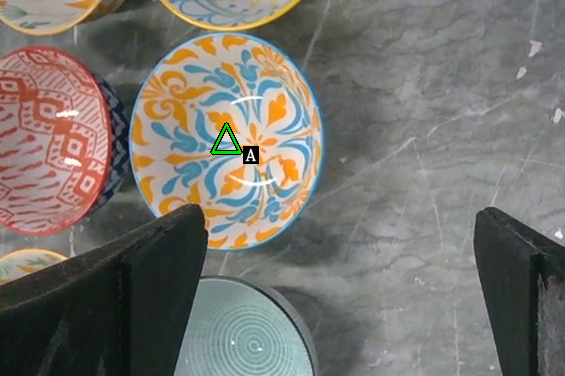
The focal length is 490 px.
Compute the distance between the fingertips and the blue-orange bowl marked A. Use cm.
About 19.2 cm.
